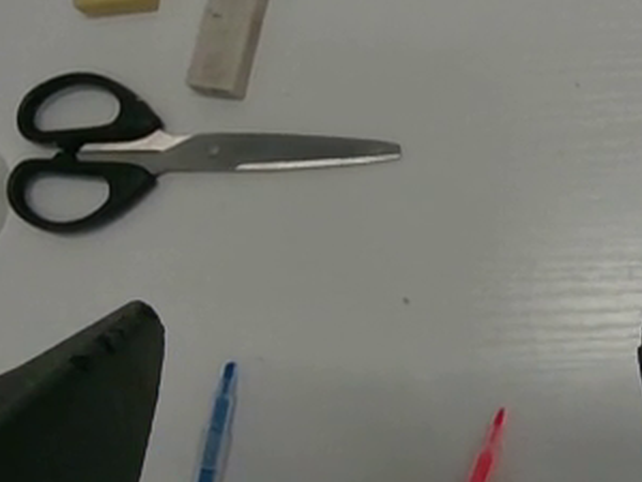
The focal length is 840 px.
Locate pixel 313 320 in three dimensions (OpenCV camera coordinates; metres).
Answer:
(-0.002, 0.028, 0.301)

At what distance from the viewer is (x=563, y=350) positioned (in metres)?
0.271

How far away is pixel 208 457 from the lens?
30.3 centimetres

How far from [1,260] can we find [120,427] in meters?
0.240

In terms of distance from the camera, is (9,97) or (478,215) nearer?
(478,215)

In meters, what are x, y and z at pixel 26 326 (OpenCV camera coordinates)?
(-0.113, 0.033, 0.341)

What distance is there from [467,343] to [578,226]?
0.054 metres

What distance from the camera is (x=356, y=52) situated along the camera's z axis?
312mm

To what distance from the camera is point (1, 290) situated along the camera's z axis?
0.347 metres

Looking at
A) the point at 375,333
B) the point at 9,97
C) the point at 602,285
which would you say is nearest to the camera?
the point at 602,285

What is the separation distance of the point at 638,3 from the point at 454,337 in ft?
0.433

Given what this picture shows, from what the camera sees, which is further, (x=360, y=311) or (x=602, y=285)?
(x=360, y=311)

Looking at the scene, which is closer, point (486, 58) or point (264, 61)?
point (486, 58)

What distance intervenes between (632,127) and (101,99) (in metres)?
0.205

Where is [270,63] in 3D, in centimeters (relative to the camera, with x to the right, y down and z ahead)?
(-1.9, -6.8, 32.3)

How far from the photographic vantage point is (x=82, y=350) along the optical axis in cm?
12.2

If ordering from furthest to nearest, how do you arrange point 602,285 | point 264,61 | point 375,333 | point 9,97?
point 9,97 > point 264,61 > point 375,333 > point 602,285

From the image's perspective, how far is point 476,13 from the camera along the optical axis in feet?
0.979

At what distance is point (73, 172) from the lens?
33.7 centimetres

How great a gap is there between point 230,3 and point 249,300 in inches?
4.44

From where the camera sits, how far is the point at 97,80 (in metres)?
0.340

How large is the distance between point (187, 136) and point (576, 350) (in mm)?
165

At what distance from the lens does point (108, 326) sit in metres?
0.134
